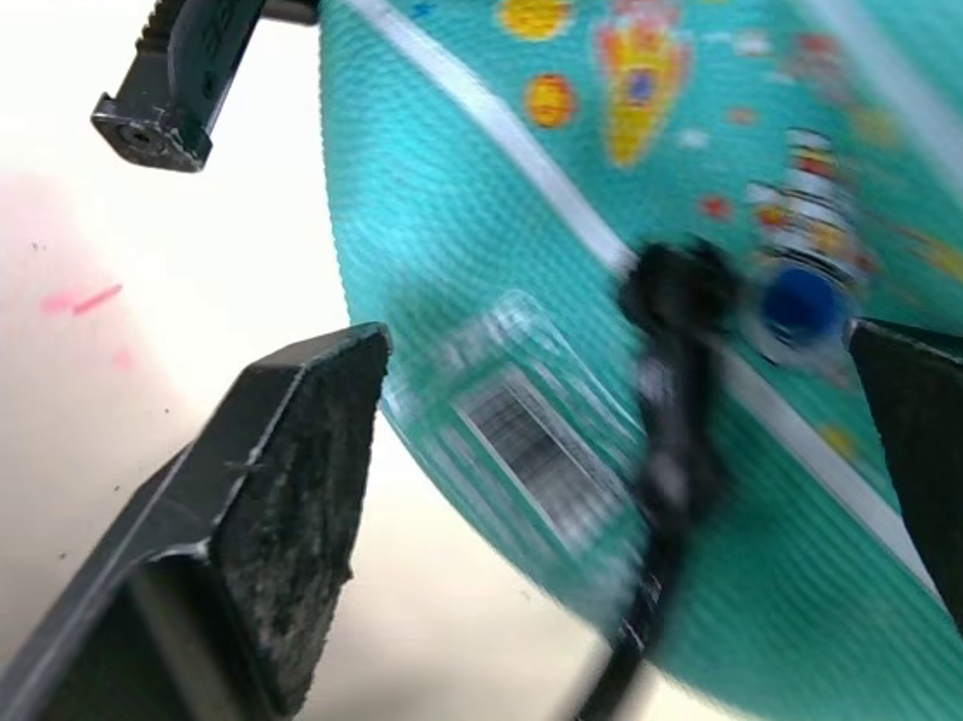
1. The barcode label length?
32 millimeters.
2. Say the depth of the barcode label.
120 millimeters.
